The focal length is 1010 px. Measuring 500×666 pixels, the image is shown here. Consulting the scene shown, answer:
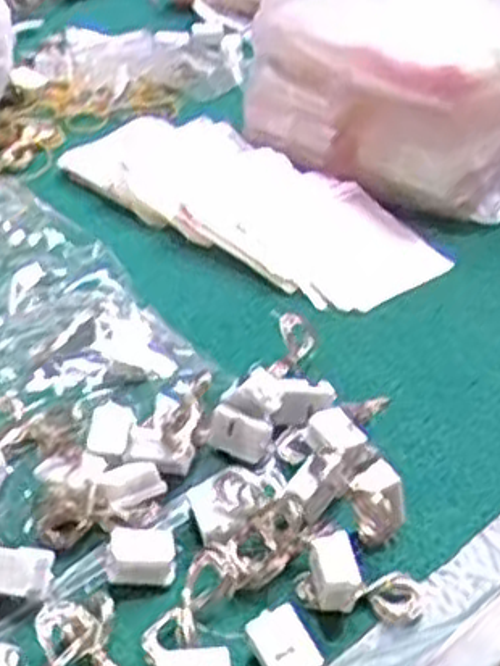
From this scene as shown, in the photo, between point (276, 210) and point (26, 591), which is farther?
point (276, 210)

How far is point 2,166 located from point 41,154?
2.7 cm

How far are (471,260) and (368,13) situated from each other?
0.159 metres

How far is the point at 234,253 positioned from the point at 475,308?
0.139 m

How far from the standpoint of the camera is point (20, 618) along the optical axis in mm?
395

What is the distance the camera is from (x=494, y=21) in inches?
23.26

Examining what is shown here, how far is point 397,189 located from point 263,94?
0.113 metres

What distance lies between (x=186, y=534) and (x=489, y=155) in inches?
12.42

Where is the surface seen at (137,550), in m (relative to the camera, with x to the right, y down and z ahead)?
(-0.045, 0.087, 0.401)

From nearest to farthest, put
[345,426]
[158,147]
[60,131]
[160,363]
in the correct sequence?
1. [345,426]
2. [160,363]
3. [158,147]
4. [60,131]

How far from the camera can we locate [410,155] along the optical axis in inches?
23.97

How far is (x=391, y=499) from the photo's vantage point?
1.328ft

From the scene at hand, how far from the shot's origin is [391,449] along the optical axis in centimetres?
46.5

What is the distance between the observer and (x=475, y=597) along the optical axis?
40.1 cm

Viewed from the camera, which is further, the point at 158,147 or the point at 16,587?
the point at 158,147

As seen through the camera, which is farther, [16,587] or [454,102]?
[454,102]

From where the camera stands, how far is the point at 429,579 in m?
0.408

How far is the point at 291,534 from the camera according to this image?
0.403 metres

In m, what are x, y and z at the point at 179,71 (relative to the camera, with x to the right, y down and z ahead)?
(-0.053, -0.196, 0.783)

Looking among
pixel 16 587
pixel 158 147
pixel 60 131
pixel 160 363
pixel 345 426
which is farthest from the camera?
pixel 60 131

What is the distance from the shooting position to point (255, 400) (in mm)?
456

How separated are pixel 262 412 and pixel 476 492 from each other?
0.340 feet

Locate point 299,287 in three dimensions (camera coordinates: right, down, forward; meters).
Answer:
(0.027, -0.025, 0.564)
